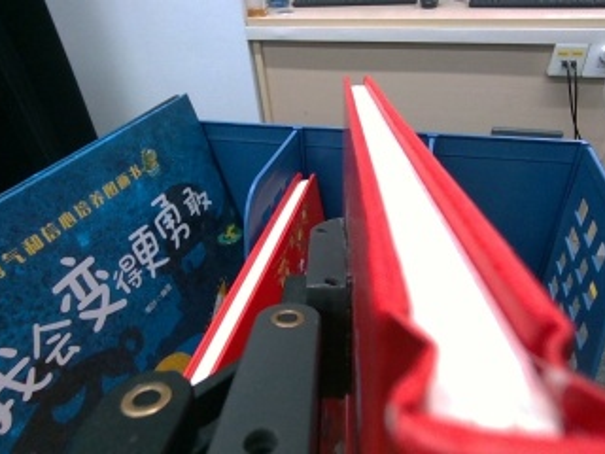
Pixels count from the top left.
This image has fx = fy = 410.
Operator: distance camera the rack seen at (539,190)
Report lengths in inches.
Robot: About 9.1 inches.
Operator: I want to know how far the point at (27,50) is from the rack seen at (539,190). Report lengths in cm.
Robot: About 156.0 centimetres.
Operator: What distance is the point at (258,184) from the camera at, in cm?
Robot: About 20.7 centimetres.
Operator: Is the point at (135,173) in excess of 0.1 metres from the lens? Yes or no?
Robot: Yes.
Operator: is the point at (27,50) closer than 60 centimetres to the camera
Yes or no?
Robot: No.
